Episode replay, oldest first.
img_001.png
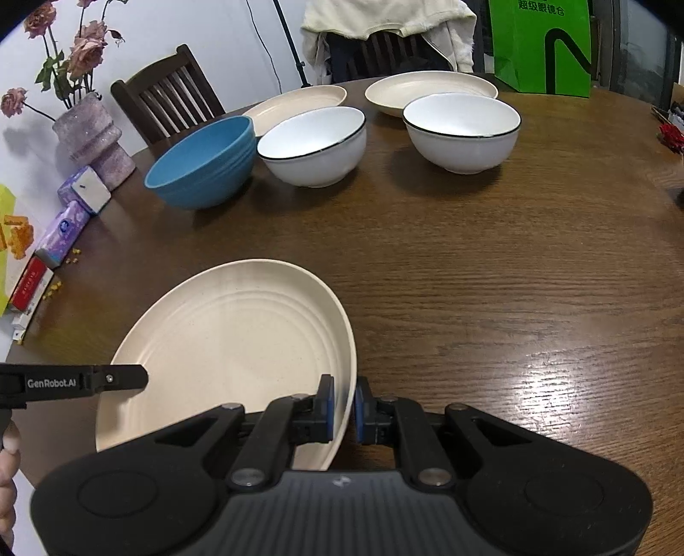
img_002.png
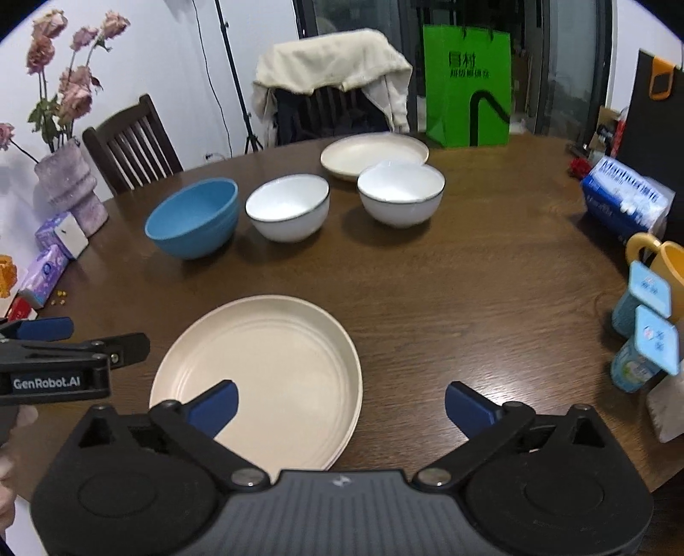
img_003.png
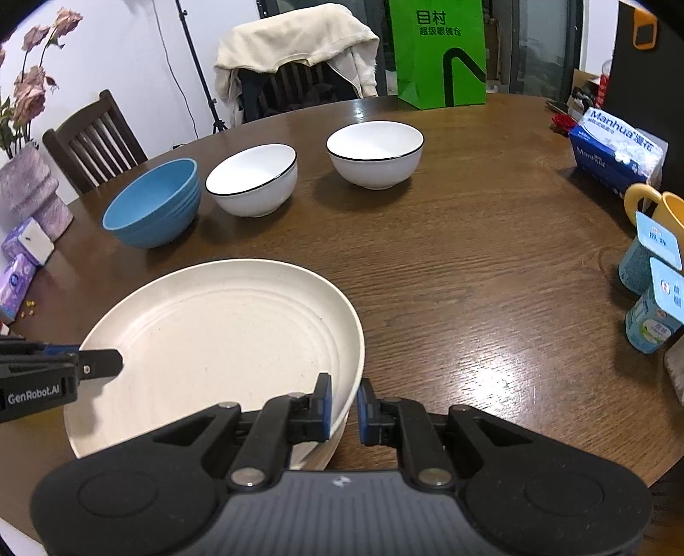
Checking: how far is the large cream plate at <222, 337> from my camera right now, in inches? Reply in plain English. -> Close to 7.5 inches.
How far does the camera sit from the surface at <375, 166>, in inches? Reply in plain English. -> About 12.2 inches from the camera.
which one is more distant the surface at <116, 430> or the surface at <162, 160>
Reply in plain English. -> The surface at <162, 160> is deeper.
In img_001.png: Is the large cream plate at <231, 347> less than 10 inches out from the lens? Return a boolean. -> true
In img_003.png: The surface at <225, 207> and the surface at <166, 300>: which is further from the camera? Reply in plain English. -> the surface at <225, 207>
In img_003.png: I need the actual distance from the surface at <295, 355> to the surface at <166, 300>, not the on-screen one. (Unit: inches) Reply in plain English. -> About 4.3 inches, straight-line.
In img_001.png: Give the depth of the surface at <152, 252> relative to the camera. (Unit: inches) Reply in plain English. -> I'd estimate 13.4 inches.
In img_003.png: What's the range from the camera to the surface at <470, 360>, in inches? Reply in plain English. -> The camera is 9.0 inches from the surface at <470, 360>.
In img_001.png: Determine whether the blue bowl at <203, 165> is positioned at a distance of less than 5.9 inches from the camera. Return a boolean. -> false
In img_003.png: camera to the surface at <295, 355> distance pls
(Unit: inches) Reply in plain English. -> Depth: 7.0 inches.
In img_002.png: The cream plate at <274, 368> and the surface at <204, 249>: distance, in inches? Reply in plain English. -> ~8.3 inches
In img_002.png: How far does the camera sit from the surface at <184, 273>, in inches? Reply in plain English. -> 16.4 inches.
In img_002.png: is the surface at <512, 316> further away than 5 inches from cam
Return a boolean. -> true
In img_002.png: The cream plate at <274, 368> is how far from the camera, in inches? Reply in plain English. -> About 11.5 inches.
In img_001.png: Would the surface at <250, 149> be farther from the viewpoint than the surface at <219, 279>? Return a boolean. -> true
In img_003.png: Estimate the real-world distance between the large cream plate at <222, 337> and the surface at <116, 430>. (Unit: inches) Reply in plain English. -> Roughly 3.6 inches in a straight line.
